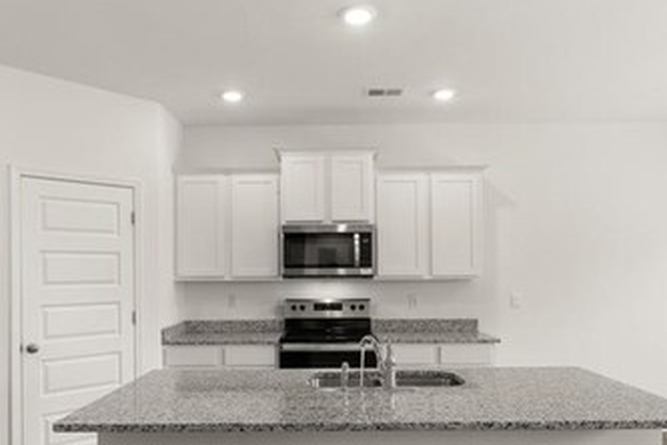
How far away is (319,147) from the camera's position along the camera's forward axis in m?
5.58

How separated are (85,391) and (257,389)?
218cm

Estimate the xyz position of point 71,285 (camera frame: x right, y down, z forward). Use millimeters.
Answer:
(-1787, 437, 4238)

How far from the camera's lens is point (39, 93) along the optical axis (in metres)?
4.19

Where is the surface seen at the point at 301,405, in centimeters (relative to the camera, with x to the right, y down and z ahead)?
(-12, 69, 232)

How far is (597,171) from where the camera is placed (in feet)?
18.5

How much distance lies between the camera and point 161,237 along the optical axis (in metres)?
4.96

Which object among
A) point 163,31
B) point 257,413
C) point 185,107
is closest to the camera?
point 257,413

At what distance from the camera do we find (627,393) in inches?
100

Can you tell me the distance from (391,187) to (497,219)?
1.09 meters

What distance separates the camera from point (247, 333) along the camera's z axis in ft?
17.5

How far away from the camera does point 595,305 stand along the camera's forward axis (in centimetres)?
552

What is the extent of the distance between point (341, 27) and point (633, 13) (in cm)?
148

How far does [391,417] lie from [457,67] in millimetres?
2654

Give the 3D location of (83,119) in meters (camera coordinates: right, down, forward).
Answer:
(-1.73, -0.70, 4.41)

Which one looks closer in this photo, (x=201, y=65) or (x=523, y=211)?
(x=201, y=65)

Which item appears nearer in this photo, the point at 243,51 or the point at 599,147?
the point at 243,51

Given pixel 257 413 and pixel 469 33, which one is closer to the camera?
pixel 257 413

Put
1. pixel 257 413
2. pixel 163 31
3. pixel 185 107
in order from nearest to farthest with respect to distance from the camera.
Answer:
pixel 257 413 → pixel 163 31 → pixel 185 107

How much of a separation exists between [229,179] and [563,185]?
290 centimetres

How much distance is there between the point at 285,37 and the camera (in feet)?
11.8

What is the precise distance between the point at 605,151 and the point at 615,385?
339cm

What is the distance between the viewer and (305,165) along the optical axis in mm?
5116
